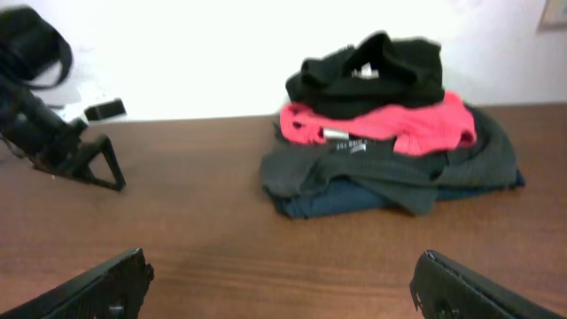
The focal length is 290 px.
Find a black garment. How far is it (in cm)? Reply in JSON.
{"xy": [341, 96], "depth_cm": 33.6}
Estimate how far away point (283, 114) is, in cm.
38.3
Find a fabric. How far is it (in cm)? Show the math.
Location: (299, 167)
Endpoints: (274, 193), (512, 148)
Span in pixels = √((512 - 274)² + (193 - 148)²) = 242 px
True span ≈ 27.0 cm
Distance = focal length × true span / span in pixels = 290 × 27.0 / 242 = 32.4 cm
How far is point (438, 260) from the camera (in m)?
0.083
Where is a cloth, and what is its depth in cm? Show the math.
Location: (434, 128)
Endpoints: (282, 134), (473, 121)
Span in pixels = √((473 - 282)² + (134 - 121)²) = 191 px
True span ≈ 21.5 cm
Distance = focal length × true span / span in pixels = 290 × 21.5 / 191 = 32.6 cm
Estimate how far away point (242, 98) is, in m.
0.630
